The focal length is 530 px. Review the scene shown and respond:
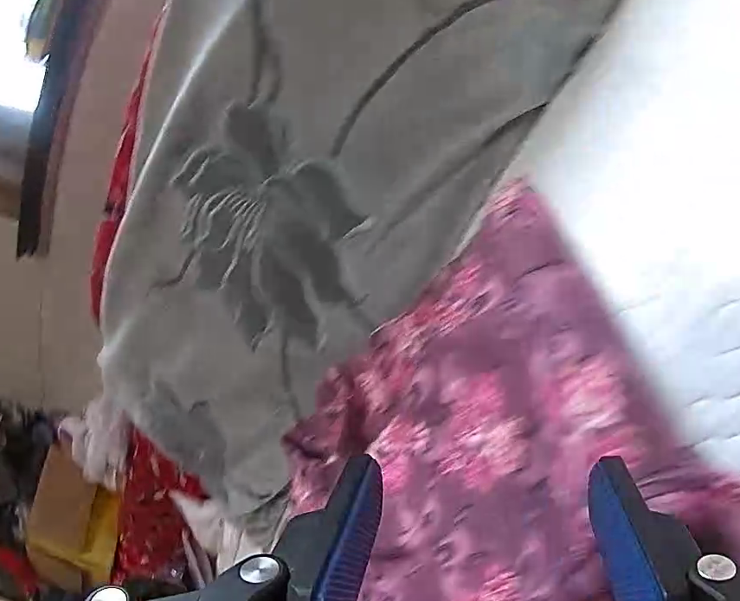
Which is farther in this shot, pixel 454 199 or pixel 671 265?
pixel 454 199

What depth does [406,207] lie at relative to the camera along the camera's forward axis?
0.32 meters

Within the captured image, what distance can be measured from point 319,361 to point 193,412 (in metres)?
0.17

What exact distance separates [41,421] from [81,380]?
0.710ft

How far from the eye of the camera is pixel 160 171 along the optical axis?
36.8 centimetres

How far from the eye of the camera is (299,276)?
366 mm

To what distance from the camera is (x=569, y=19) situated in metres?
0.25

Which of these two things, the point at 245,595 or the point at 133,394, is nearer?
the point at 245,595

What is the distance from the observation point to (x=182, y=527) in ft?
2.80

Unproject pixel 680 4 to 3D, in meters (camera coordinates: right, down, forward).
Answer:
(0.144, -0.150, 0.199)

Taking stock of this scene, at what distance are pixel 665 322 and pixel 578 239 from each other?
0.07 m

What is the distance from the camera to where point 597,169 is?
0.751 ft

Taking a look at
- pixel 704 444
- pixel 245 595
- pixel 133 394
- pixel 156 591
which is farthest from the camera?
pixel 156 591

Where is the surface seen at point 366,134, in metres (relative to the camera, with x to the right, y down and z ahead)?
(-0.004, -0.098, 0.306)

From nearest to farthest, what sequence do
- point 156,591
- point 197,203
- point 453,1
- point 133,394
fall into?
point 453,1 → point 197,203 → point 133,394 → point 156,591

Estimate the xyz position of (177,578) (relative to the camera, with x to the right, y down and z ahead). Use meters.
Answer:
(-0.406, 0.532, 0.903)

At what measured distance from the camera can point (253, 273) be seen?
0.38 meters

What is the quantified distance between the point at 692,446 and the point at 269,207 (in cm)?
29.2

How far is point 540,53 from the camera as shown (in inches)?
10.35

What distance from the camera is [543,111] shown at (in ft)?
0.94

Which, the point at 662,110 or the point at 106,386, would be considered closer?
the point at 662,110

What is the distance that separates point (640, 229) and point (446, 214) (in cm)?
14.1

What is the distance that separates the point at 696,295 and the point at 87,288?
0.97 meters
